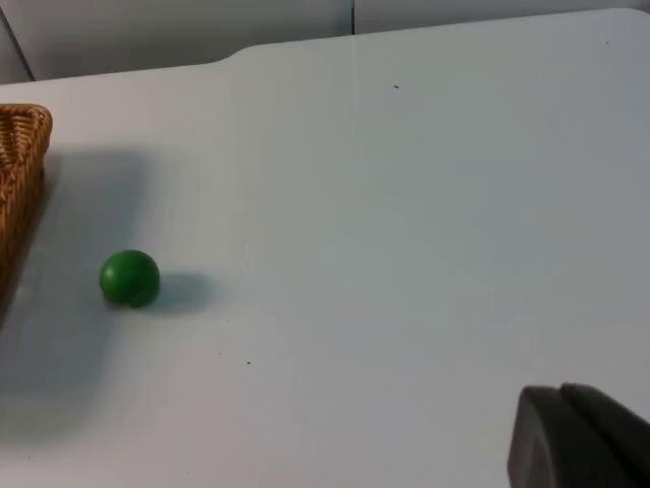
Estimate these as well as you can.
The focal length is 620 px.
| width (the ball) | 4 cm |
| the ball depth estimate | 46 cm |
